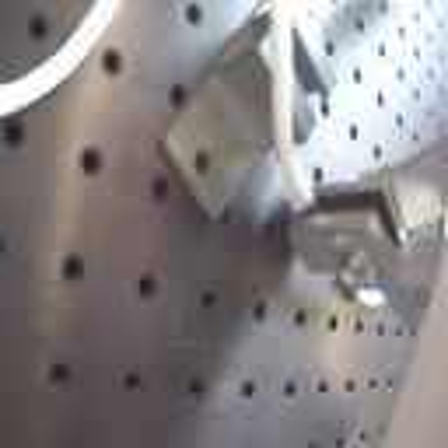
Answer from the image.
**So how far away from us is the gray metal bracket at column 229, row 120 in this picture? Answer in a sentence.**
In camera coordinates, the gray metal bracket at column 229, row 120 has a depth of 130 mm.

